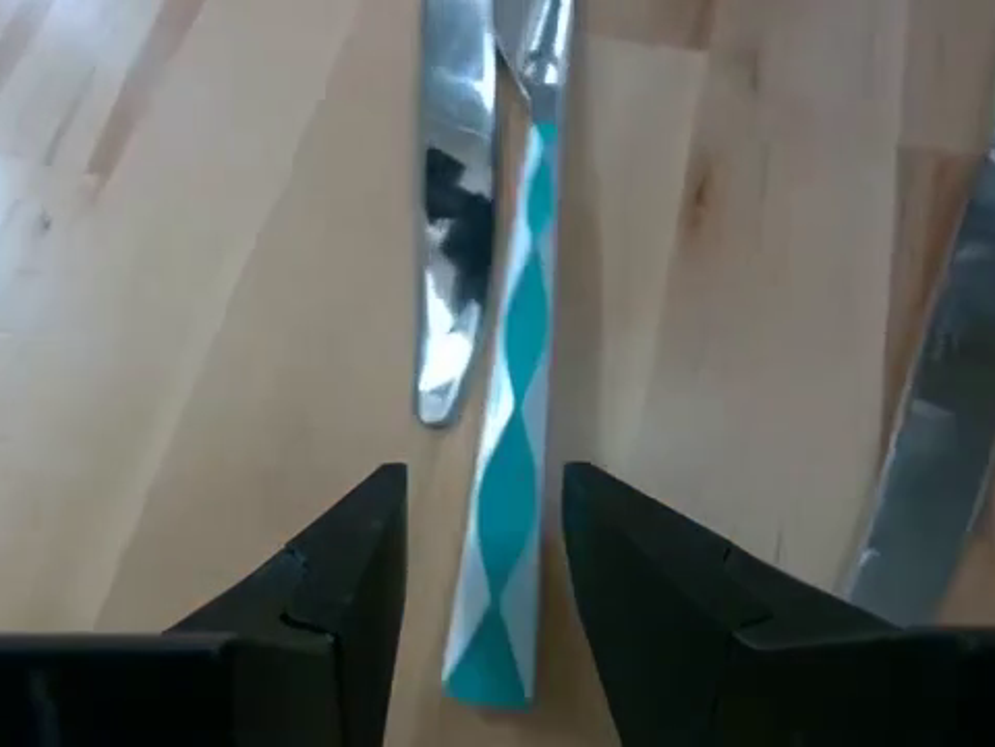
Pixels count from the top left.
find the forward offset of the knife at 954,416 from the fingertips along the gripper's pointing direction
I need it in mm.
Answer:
Roughly 7mm
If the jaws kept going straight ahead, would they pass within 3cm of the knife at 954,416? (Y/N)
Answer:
N
